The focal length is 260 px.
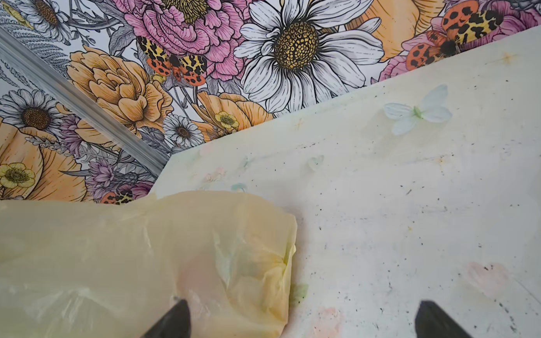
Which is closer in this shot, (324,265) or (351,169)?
(324,265)

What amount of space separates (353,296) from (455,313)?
0.346ft

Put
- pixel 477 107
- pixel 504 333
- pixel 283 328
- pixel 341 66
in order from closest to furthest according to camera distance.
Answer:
1. pixel 504 333
2. pixel 283 328
3. pixel 477 107
4. pixel 341 66

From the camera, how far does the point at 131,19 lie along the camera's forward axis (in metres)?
0.58

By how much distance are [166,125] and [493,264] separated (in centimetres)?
81.4

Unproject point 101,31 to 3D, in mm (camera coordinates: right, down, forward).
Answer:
(-364, -283, 628)

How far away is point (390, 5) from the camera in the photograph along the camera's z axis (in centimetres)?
41.2

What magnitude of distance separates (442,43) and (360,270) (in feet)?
1.31

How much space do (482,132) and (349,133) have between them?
0.20 metres

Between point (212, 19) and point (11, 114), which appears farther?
point (11, 114)

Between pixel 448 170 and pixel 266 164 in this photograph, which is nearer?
pixel 448 170

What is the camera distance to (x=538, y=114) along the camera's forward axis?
0.923 ft

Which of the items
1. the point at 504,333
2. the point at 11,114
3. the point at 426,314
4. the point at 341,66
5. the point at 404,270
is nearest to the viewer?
the point at 426,314

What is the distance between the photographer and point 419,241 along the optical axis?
287mm

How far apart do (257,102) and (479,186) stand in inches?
19.45

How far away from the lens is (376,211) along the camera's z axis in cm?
34.3

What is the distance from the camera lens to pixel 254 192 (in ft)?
1.75

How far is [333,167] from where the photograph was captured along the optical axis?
441 millimetres

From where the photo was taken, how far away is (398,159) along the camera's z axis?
1.208 ft

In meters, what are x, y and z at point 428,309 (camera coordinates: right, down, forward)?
(0.052, 0.044, 0.081)

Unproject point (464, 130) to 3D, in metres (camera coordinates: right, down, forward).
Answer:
(0.268, -0.049, 0.329)

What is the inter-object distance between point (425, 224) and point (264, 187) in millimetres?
303

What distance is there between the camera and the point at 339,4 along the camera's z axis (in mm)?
434
